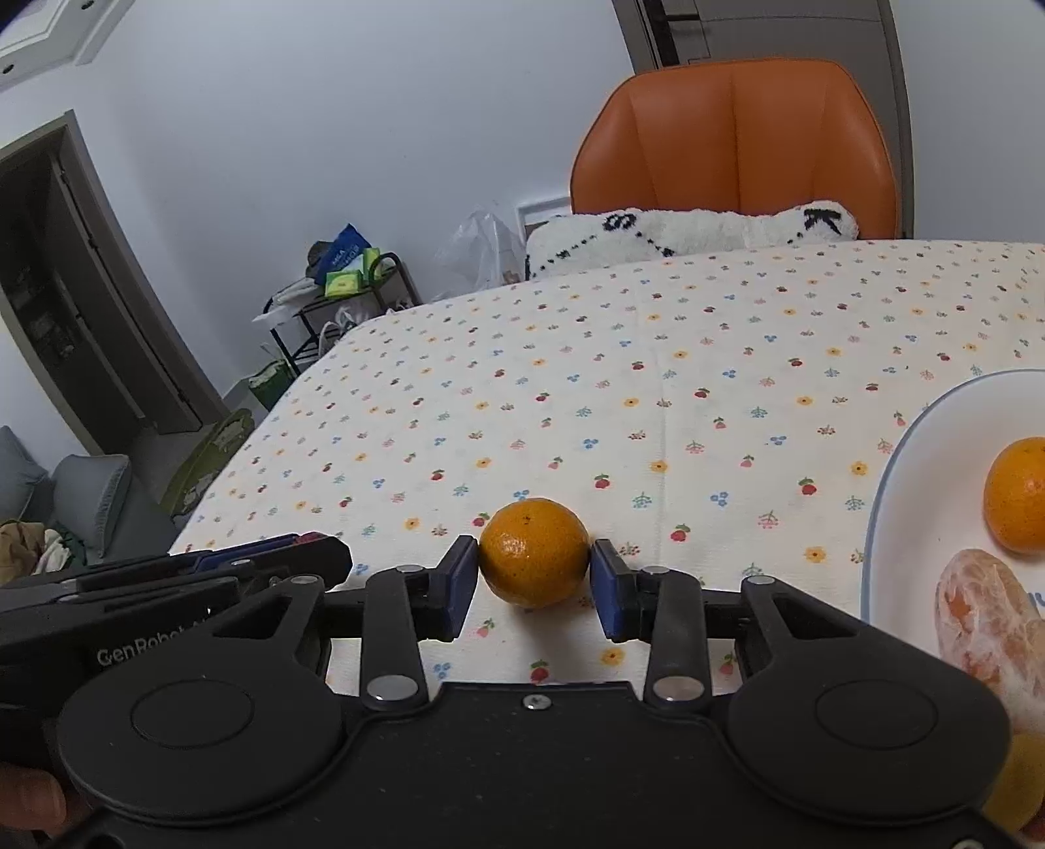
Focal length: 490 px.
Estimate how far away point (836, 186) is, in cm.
45.0
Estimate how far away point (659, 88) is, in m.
0.574
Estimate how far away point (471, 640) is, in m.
0.168
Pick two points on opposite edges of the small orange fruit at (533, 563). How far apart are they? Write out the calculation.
True size ≈ 3.3 cm
Opposite edges: (533, 499), (533, 607)
Apparent size = 607 - 499 = 108 px
